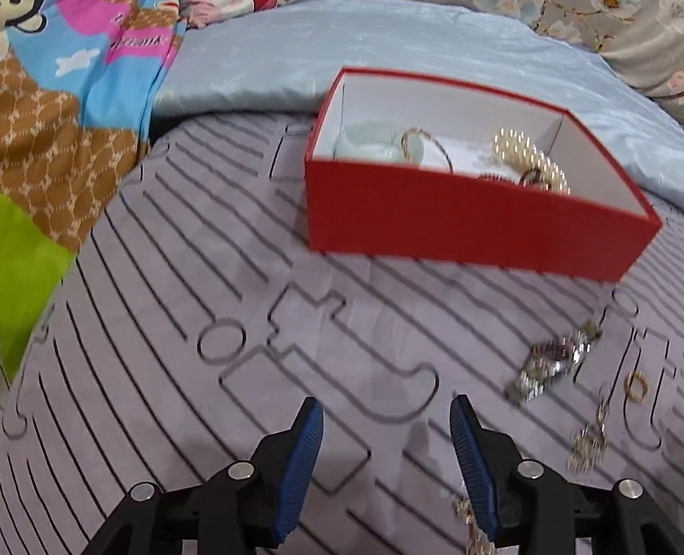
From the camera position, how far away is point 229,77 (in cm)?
33.1

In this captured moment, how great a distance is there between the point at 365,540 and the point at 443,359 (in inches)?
3.75

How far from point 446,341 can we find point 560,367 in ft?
0.217

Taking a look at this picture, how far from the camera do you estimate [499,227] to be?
0.587 ft

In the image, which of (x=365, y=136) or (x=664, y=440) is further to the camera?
(x=365, y=136)

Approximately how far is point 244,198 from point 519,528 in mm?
244

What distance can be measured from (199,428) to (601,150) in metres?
0.345

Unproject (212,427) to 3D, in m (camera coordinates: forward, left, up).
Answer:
(0.140, 0.061, -0.066)

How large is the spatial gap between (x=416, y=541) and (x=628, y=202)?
26.0 cm

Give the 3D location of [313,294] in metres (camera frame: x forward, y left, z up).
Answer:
(0.189, 0.015, -0.009)

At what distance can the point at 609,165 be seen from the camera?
0.210 meters

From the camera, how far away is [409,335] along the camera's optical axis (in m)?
0.174

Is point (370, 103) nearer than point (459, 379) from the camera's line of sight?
No

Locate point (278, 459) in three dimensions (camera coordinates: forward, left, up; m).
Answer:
(0.081, 0.018, -0.047)

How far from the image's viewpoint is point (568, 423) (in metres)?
0.141

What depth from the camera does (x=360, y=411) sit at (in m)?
0.149

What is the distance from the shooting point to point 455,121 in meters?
0.304

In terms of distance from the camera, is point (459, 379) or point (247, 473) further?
point (459, 379)

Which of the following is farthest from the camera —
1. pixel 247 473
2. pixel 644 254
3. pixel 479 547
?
pixel 644 254

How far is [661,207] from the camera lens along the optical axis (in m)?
0.288

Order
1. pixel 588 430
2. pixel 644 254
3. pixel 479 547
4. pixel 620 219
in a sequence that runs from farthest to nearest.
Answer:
pixel 644 254 > pixel 620 219 > pixel 588 430 > pixel 479 547

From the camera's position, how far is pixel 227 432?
0.456 ft

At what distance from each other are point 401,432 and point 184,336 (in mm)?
119
